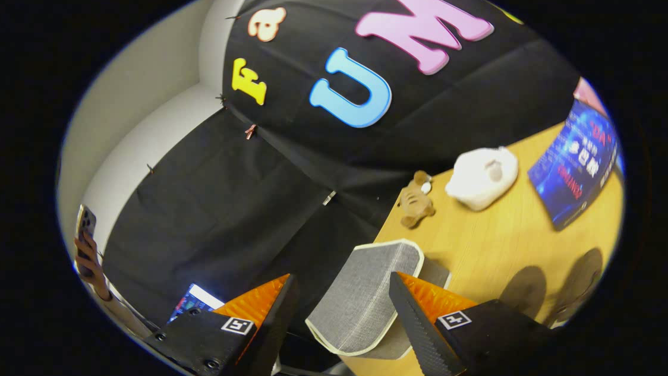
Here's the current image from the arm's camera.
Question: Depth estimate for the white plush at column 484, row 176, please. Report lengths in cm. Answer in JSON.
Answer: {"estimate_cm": 33.1}

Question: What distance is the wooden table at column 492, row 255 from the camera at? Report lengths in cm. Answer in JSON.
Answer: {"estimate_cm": 27.0}

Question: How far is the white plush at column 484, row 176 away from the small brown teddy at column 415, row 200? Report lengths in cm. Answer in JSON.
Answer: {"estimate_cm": 28.3}

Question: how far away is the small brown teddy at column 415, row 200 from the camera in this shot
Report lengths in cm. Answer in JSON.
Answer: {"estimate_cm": 59.7}

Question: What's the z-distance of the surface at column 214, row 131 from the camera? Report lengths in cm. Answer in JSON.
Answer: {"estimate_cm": 115.1}

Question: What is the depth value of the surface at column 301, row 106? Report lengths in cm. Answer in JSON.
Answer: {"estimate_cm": 85.4}

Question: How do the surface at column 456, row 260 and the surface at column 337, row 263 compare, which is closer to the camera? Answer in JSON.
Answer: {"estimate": "surface at column 456, row 260"}

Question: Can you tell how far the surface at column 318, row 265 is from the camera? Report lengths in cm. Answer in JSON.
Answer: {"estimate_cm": 99.1}

